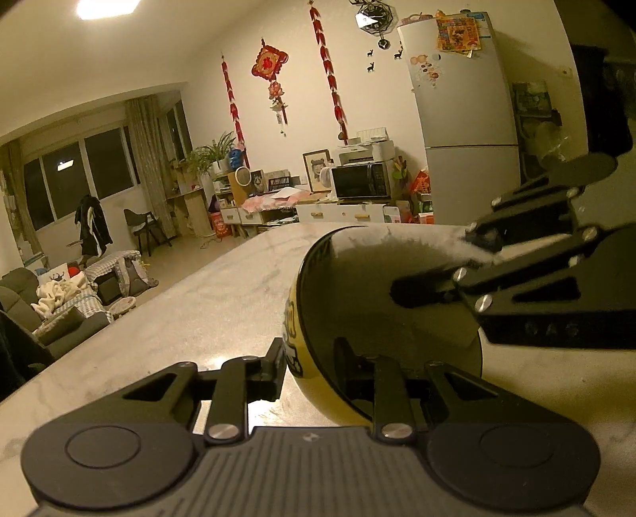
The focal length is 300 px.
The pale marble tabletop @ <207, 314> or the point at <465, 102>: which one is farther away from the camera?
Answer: That's the point at <465, 102>.
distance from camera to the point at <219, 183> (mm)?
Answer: That's 3175 mm.
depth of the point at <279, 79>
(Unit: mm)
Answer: That's 2340 mm.
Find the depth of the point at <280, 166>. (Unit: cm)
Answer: Somewhere near 282.4 cm.
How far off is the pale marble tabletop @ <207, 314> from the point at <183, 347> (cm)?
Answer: 5.7 cm
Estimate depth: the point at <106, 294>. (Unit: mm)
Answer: 2267 mm.
